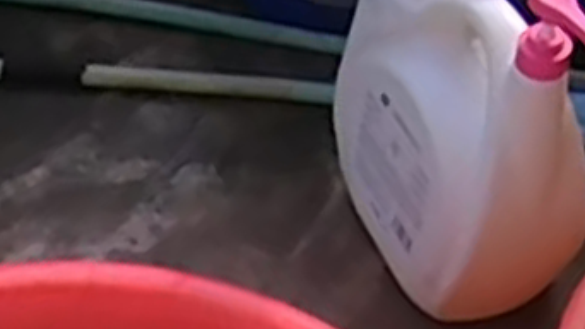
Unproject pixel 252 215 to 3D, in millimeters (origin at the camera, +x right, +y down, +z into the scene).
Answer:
(-35, 44, 994)

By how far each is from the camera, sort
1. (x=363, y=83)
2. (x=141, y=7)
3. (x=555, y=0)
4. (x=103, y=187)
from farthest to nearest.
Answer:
1. (x=141, y=7)
2. (x=103, y=187)
3. (x=363, y=83)
4. (x=555, y=0)

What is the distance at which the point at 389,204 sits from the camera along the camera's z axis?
0.907 m

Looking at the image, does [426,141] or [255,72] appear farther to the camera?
[255,72]

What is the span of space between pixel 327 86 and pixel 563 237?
0.284 metres

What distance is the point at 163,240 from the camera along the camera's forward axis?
97.5cm

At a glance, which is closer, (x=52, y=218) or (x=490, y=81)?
(x=490, y=81)

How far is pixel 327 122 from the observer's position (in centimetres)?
104.3

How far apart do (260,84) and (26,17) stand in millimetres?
243

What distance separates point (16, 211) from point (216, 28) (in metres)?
0.270

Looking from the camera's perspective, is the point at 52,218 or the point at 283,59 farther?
the point at 283,59

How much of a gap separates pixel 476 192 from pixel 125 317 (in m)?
0.258

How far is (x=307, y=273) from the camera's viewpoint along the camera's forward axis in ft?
3.114

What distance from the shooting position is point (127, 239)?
0.974 meters

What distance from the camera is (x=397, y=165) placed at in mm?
878

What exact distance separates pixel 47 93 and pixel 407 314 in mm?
403

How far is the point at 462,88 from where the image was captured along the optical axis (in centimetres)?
79.8

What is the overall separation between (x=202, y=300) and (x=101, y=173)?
34.9 centimetres

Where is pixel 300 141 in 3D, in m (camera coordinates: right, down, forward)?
(0.007, -0.021, 1.047)

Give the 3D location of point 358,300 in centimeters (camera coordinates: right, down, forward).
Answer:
(5.4, 11.1, 92.9)

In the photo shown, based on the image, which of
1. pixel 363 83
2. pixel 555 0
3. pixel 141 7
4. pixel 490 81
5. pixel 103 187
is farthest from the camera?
pixel 141 7

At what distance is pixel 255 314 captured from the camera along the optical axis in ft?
2.256

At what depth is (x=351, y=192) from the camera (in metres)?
0.991
